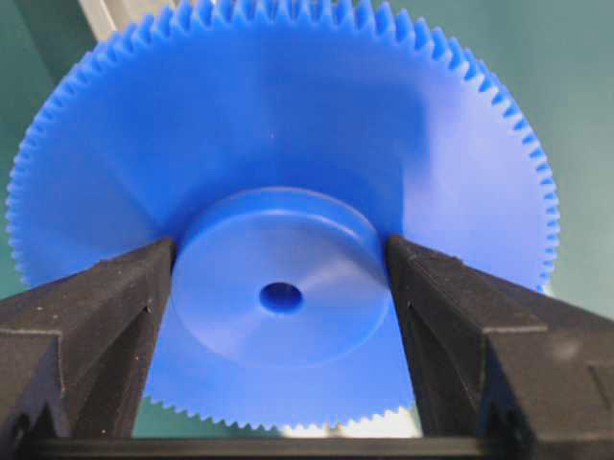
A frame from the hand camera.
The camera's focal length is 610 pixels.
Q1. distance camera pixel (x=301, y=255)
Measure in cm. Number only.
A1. 15.7

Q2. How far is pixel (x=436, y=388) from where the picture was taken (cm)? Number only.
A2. 12.7

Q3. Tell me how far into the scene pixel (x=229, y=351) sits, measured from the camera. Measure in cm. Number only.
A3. 17.6

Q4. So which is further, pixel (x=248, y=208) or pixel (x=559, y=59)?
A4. pixel (x=559, y=59)

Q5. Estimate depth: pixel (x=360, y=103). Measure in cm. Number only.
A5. 14.9

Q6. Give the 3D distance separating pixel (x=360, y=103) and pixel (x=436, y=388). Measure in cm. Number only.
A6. 6.9

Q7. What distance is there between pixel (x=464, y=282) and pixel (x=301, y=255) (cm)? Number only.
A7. 5.0

